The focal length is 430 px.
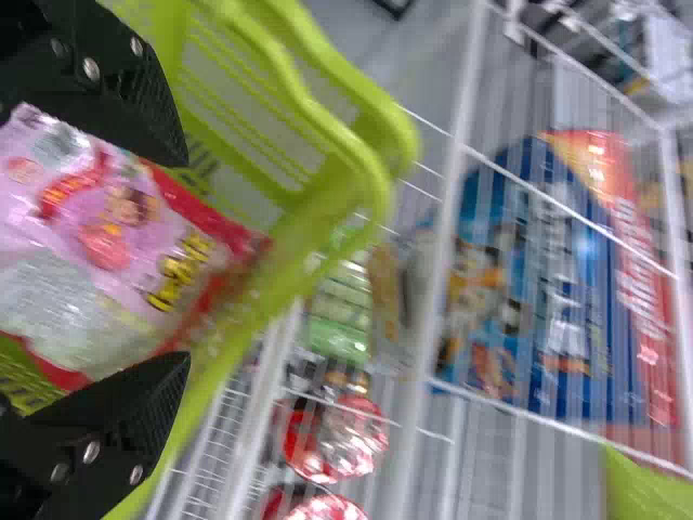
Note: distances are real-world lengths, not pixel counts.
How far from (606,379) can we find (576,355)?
2.8cm

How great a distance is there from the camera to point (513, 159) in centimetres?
42.7

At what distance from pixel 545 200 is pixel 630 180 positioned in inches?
3.35

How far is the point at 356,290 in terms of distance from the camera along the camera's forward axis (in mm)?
758

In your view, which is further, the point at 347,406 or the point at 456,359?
the point at 347,406

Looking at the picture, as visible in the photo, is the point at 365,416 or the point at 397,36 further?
the point at 397,36

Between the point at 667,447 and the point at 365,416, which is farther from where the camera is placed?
the point at 365,416

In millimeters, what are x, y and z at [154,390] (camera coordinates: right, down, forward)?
(-57, 39, 123)

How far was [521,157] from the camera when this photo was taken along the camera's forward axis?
1.383ft

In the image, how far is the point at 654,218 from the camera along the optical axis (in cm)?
39.7

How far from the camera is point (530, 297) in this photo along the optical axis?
380mm

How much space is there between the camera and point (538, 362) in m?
0.362

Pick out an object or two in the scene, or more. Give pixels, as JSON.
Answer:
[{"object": "pink-and-red bag", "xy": [97, 233]}]

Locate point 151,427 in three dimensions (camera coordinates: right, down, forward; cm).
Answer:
(-5.7, 4.9, 12.1)

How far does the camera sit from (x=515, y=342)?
0.378 meters

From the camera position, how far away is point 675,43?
169.0 centimetres

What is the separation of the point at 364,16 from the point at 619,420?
1.734 meters

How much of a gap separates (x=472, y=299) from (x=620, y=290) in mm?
126
